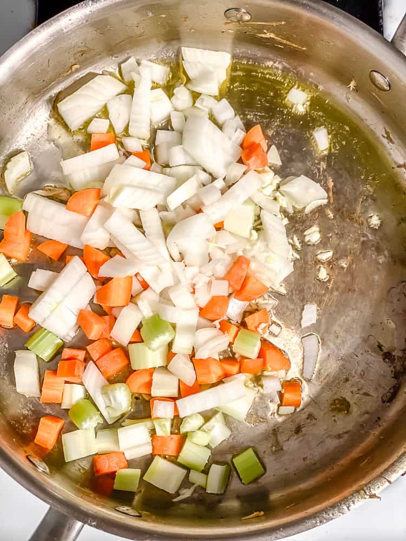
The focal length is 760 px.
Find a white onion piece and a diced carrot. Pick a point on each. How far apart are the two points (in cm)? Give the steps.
White onion piece: pixel (141, 107), depth ≈ 47.0 cm
Diced carrot: pixel (237, 272), depth ≈ 45.2 cm
Offset across the image ≈ 11.8 cm
Depth offset = 47.0 - 45.2 = 1.8 cm
Distance = sqrt(offset across the image^2 + depth offset^2) = sqrt(11.8^2 + 1.8^2) = 11.9 cm
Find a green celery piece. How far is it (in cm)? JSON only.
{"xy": [248, 466], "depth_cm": 46.0}
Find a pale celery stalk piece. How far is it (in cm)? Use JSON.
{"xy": [164, 475], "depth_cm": 45.5}
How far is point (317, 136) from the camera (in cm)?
48.6
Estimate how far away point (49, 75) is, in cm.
47.4
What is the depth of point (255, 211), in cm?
46.4
